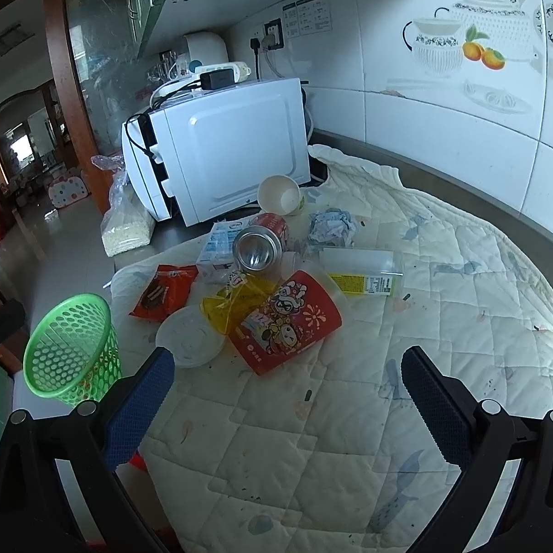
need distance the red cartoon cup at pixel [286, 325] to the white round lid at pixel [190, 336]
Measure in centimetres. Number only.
14.3
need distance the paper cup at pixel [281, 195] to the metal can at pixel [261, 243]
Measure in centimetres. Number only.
14.3
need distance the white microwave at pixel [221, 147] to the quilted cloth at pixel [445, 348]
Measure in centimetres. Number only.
47.8
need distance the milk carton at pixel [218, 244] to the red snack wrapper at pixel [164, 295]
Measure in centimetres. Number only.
11.1
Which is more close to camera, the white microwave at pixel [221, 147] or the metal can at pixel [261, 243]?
metal can
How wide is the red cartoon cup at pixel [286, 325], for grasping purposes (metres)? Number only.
0.065
